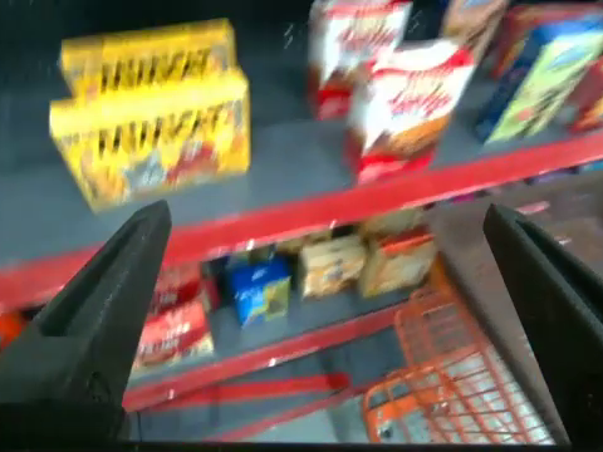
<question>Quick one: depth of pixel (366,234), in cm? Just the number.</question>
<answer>80.9</answer>
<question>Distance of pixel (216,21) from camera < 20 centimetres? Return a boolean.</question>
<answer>False</answer>
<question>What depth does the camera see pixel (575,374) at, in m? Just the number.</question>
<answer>0.084</answer>
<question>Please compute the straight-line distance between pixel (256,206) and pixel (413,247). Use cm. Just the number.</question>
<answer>40.8</answer>
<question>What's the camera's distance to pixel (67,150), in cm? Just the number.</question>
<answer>36.4</answer>
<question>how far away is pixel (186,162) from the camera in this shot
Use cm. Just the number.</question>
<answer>43.4</answer>
